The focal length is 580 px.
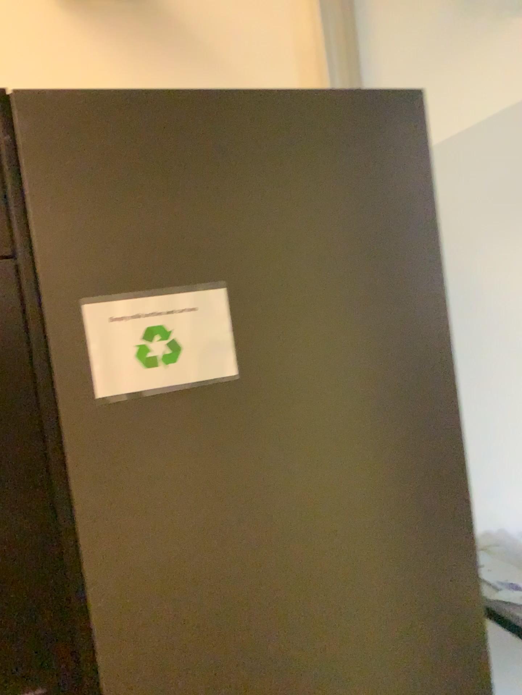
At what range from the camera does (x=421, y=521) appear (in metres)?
1.00

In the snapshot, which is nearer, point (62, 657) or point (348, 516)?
point (62, 657)

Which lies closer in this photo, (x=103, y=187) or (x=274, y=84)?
(x=103, y=187)

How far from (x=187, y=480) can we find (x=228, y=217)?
15.9 inches

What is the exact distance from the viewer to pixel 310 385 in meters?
0.93

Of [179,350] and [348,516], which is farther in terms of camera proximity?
[348,516]

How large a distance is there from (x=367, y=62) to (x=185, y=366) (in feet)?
3.98

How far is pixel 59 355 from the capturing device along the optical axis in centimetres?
81

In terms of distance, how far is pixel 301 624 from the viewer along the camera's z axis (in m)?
0.93

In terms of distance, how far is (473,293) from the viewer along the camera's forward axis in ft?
5.74

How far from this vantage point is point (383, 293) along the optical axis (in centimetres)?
97

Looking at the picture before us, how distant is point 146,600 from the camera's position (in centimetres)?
85

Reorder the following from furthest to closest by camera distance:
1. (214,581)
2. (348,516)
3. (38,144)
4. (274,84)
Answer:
(274,84) > (348,516) > (214,581) > (38,144)

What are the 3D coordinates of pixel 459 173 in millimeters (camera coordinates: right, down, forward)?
(600, -500, 1736)

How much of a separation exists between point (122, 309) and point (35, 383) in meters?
0.16

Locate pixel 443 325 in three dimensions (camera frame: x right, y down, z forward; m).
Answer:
(0.32, -0.02, 1.02)

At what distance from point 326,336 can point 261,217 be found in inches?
8.6

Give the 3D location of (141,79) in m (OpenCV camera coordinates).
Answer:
(-0.29, -0.65, 1.43)

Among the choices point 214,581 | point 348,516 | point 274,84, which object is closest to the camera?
point 214,581

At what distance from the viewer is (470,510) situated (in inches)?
67.1

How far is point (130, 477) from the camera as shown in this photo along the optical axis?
836 mm

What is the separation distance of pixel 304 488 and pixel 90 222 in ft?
1.71

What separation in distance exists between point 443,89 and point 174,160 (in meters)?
1.19
